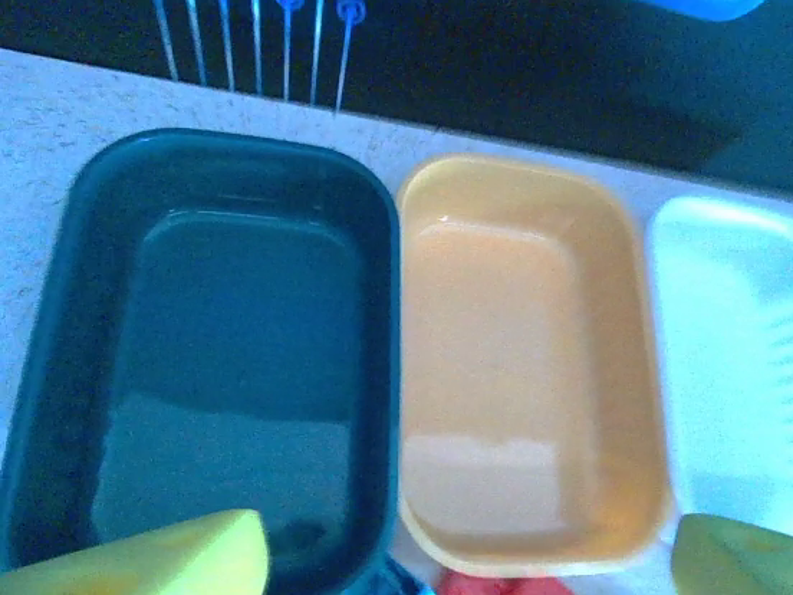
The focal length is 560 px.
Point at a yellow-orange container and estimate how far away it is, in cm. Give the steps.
Pixel: (535, 462)
Opposite edges: (532, 165), (534, 573)
Apparent size = √((534 - 532)² + (573 - 165)²) = 408 px
Actual size ≈ 24.2 cm
Depth = focal length × actual size / apparent size = 560 × 24.2 / 408 = 33.2 cm
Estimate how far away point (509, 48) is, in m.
0.37
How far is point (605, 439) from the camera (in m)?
0.37
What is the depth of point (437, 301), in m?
0.38
